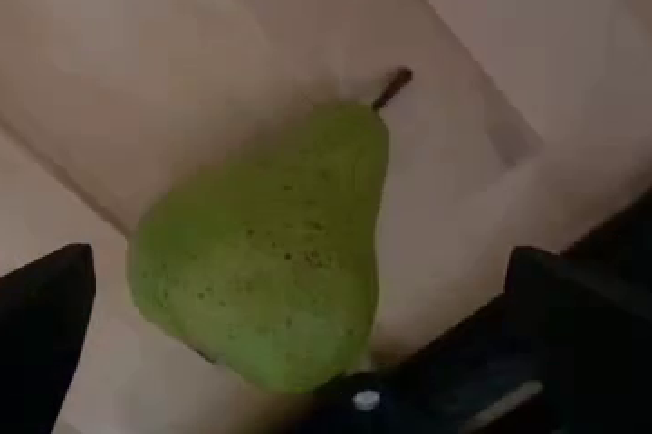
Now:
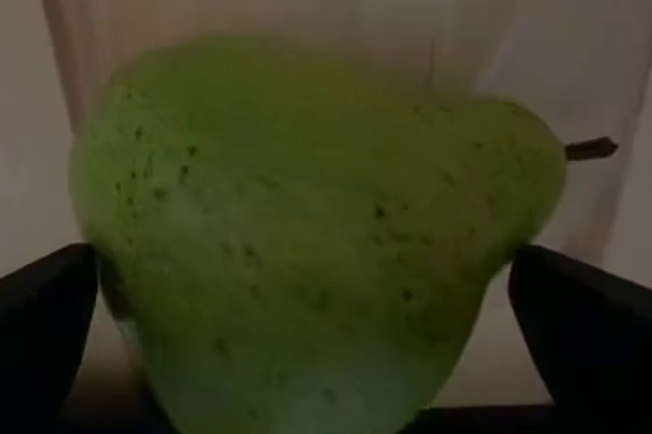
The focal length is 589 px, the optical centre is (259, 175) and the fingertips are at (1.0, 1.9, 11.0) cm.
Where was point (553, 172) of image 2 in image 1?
[371, 127]
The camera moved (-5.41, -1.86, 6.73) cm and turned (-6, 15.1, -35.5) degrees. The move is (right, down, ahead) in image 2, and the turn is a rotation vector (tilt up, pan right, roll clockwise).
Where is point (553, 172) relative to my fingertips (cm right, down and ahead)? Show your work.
Match in image 1: (371, 127)
Lens distortion: small
Without the rotation = (371, 127) rotated by (6, -15.1, 35.5) degrees = (250, 96)
Parallax in x = 250 - 553 = -303 px
Pixels from centre = 250 - 259 = -9 px
Depth = (focal length * move right - pixels from centre * move ahead) / parallax = (589 * (-5.41) - (-9) * 6.73) / (-303) = (-3186.49 - (-60.57)) / (-303) = -3125.92 / (-303) = 10.3 cm
Right of the camera = (x - centre x) * depth / focal length = (553 - 259) * 10.3 / 589 = 5.1 cm
Down from the camera = (y - centre y) * depth / focal length = (172 - 175) * 10.3 / 589 = -0.1 cm
Offset = (right, down, depth) - fingertips = (5.1, -0.1, 10.3) - (1.0, 1.9, 11.0) = (4.1, -2.0, -0.7) cm
Between the fingers? no
